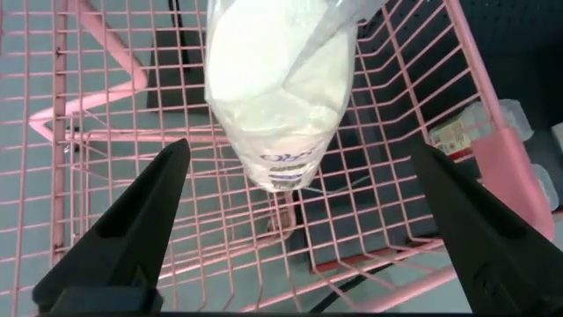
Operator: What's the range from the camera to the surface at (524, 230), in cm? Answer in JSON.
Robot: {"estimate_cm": 7.9}
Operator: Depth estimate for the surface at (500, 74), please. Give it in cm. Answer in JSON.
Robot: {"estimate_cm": 54.2}
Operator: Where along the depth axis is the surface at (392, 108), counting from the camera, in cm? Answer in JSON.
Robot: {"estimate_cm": 46.2}
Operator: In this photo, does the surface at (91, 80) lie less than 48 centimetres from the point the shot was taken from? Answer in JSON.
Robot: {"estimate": false}
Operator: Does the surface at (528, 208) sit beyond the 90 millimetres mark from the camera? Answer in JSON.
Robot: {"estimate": true}
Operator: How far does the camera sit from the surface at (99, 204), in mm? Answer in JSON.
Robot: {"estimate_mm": 718}
